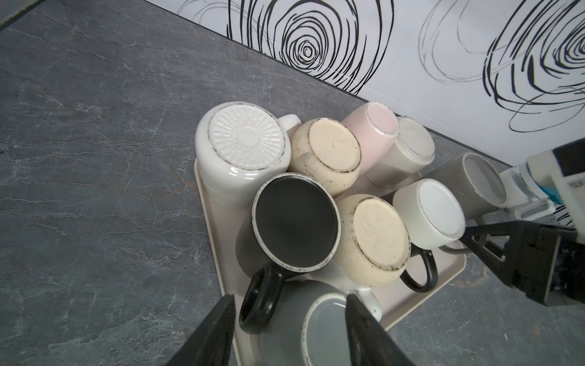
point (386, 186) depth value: 36 cm.
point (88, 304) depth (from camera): 18 cm.
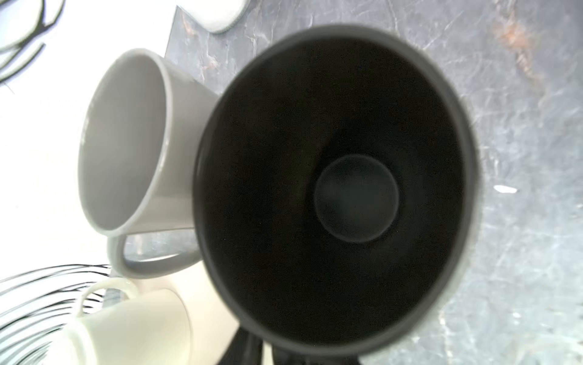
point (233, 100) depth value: 8 cm.
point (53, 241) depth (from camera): 28 cm.
